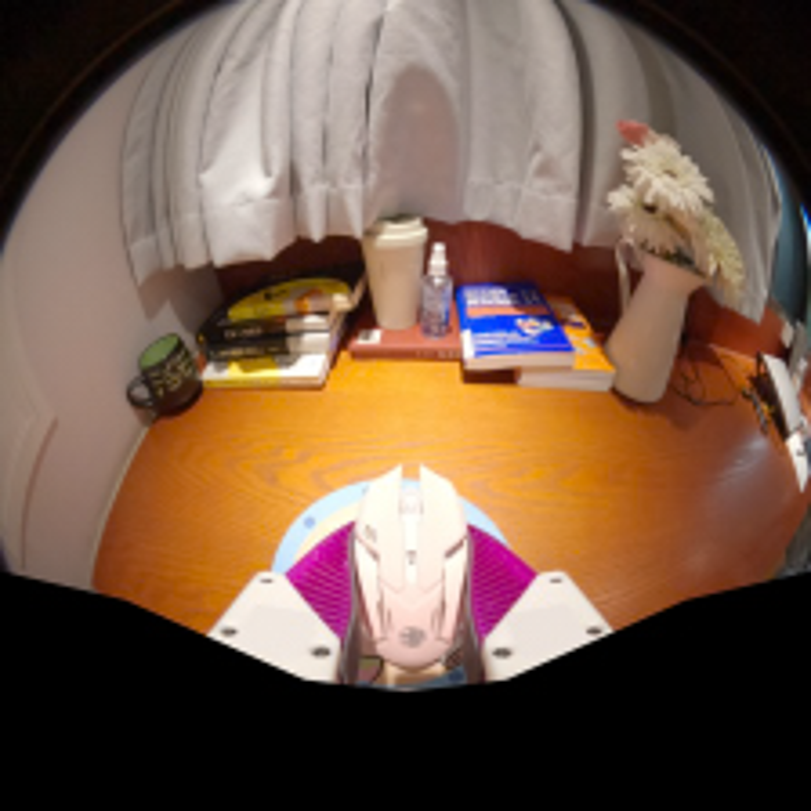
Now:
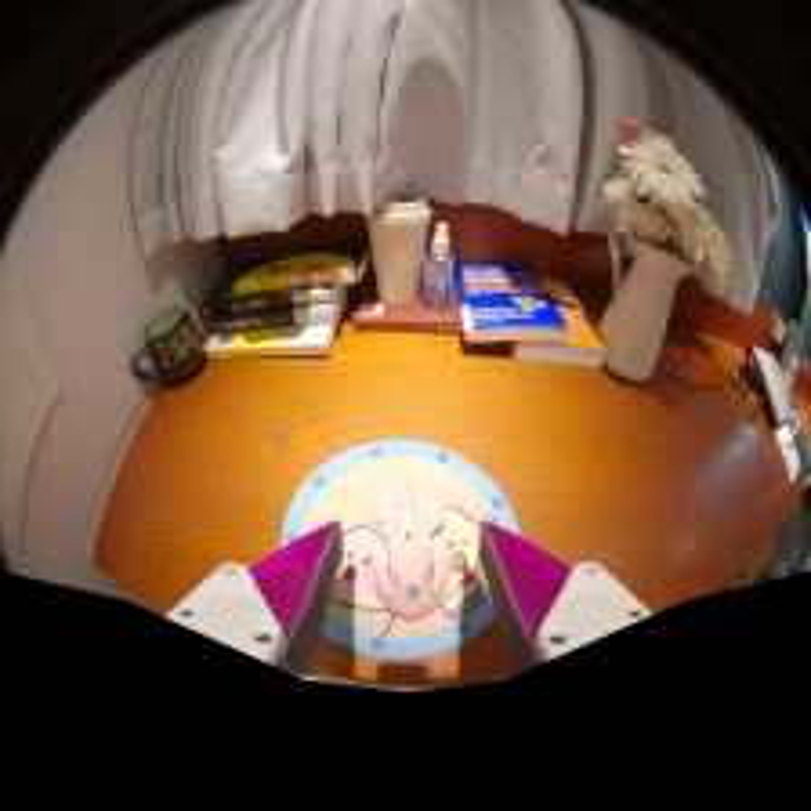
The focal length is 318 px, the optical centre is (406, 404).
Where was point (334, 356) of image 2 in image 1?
[330, 387]
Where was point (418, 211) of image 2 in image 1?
[413, 232]
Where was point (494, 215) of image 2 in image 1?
[494, 232]
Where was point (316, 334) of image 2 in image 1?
[311, 364]
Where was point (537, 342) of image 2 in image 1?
[542, 367]
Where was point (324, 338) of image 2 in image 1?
[318, 368]
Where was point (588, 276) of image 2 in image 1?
[595, 293]
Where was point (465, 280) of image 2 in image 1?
[466, 302]
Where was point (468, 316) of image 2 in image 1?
[469, 342]
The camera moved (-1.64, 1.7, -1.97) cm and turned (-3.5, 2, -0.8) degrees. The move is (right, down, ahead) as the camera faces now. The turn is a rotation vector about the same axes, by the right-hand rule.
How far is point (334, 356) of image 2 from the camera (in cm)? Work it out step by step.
Same point in image 1: (330, 387)
Lens distortion: small
Corrected for the turn = (330, 387) rotated by (3.5, -2, 0.8) degrees = (318, 366)
Disparity in x = 318 - 334 = -16 px
Pixels from centre = 318 - 406 = -88 px
Depth = (focal length * move right - pixels from centre * move ahead) / disparity = (318 * (-1.64) - (-88) * (-1.97)) / (-16) = (-521.52 - 173.36) / (-16) = -694.88 / (-16) = 43.4 cm
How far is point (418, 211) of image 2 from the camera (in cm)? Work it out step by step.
Same point in image 1: (413, 232)
Lens distortion: too large to triangulate
Depth ≈ 36.8 cm
